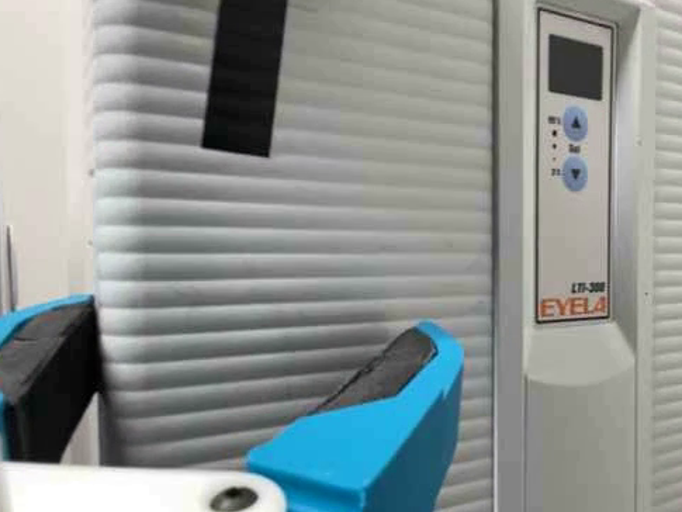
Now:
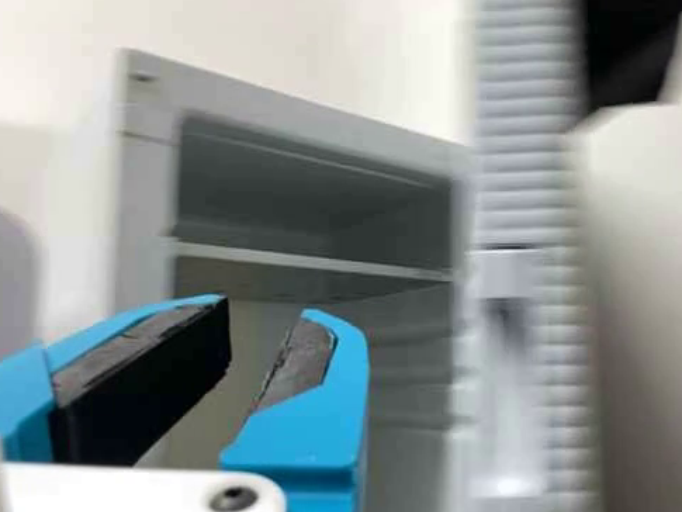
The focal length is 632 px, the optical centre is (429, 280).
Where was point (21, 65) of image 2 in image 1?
out of view
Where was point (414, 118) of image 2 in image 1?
out of view
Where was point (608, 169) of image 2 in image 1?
out of view
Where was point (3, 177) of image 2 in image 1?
out of view
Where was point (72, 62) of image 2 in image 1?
out of view
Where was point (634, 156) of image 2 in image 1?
out of view
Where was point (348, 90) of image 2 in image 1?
out of view
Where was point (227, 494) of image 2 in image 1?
on the gripper
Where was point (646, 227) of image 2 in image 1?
out of view
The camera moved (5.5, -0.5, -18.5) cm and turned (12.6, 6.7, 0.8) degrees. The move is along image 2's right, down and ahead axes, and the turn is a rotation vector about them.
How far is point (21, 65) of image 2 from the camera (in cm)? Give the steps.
In image 1: out of view, so can't triangulate
Depth by eye ≈ 42.6 cm
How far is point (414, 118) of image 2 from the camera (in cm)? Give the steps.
In image 1: out of view, so can't triangulate
Depth by eye ≈ 57.3 cm
